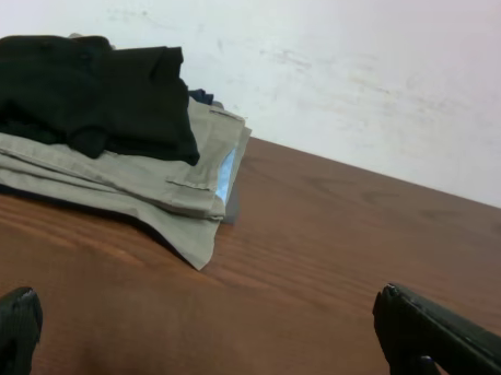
Q1. Relative to my gripper, is the black garment seen at 69,91 on the left or the right?
A1. left

Q2. Looking down the gripper's axis, how far ahead of the tips is the black garment seen at 69,91? No need to be exact.
A2. approx. 26 cm

